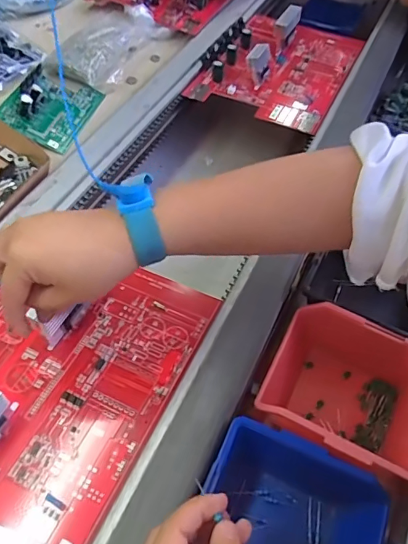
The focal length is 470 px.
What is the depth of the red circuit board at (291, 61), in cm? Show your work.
Endpoints: (212, 49), (328, 110)
Real span ≈ 19.5 cm
Span in the image = √((328 - 212)² + (110 - 49)²) = 131 px
Distance from the camera = focal length · real span / span in the image = 470 · 19.5 / 131 = 70.0 cm
